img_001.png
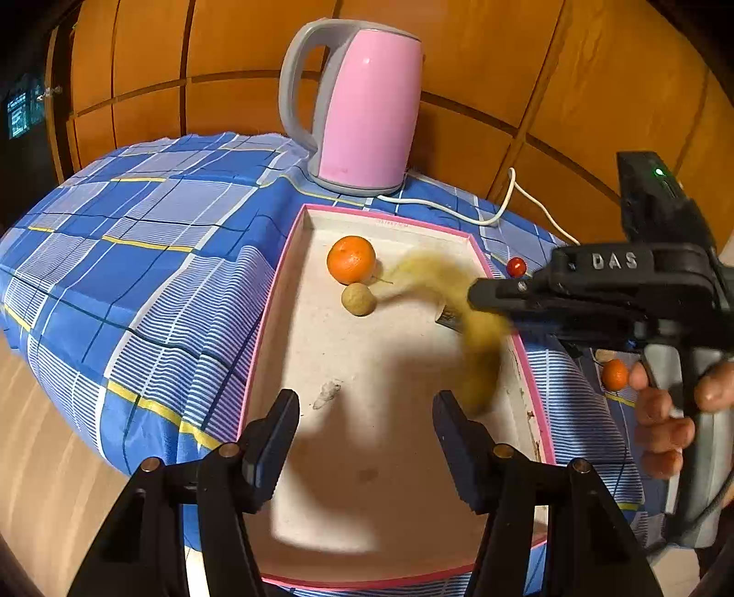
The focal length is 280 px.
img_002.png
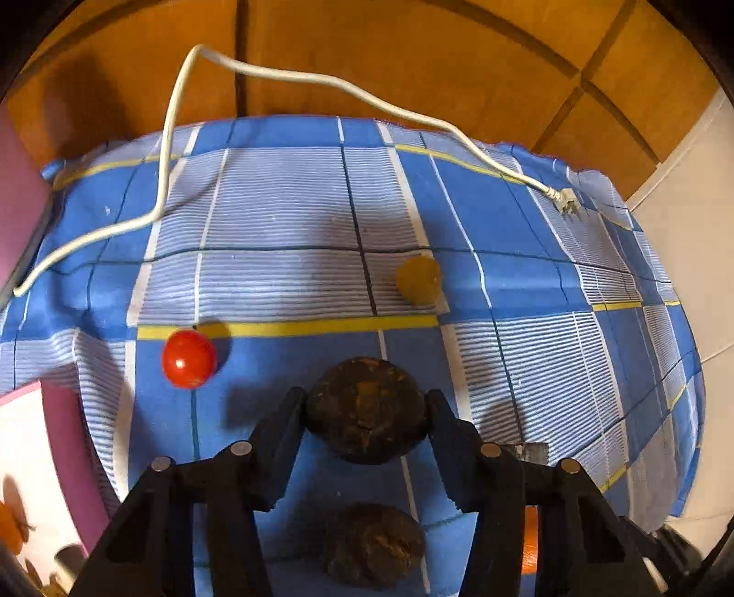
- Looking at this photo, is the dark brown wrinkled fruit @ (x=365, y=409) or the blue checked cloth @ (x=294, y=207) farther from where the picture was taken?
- The blue checked cloth.
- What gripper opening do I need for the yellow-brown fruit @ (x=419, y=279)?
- Somewhere near 2.5 centimetres.
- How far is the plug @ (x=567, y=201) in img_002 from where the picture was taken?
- Approximately 23.9 centimetres.
